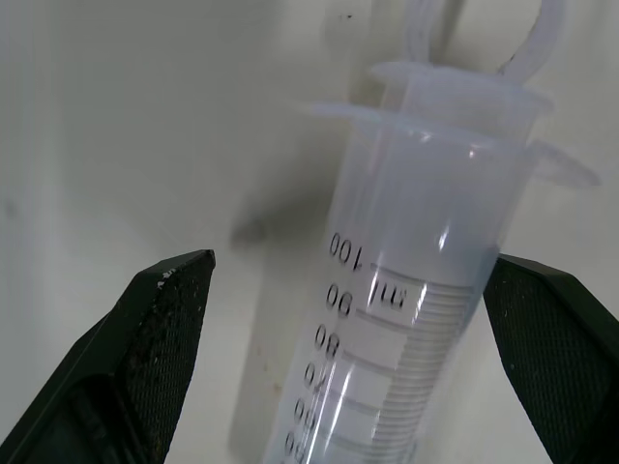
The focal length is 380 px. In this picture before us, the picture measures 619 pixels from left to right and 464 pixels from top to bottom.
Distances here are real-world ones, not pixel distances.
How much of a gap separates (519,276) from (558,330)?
1.5 cm

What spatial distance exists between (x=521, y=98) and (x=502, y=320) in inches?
1.99

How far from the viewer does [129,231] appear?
0.120 metres

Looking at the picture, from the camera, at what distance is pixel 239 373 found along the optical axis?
0.127 m

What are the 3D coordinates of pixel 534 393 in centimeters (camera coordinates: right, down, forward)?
(4.5, 3.2, 7.5)

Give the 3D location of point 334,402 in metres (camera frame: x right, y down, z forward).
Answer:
(0.006, 0.040, 0.091)

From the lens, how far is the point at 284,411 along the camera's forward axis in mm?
99

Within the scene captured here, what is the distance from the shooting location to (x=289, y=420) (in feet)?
0.321

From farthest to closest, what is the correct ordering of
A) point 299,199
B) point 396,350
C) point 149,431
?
point 299,199 → point 396,350 → point 149,431

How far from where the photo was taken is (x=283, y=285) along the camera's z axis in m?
0.118

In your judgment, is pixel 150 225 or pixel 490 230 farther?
pixel 150 225

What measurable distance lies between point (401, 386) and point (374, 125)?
0.059 meters

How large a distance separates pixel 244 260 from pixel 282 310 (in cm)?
2.0

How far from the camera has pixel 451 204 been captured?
80mm

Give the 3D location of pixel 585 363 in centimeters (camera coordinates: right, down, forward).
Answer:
(4.5, 2.1, 6.2)

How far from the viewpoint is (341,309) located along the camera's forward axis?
0.088m

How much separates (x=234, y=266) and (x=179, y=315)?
41 millimetres

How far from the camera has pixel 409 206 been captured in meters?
0.081

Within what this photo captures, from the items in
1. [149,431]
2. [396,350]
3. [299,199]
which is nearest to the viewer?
[149,431]

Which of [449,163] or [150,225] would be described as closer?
[449,163]

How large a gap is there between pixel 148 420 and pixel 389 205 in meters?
0.060

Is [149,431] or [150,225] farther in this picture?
[150,225]

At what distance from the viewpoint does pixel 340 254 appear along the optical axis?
87mm
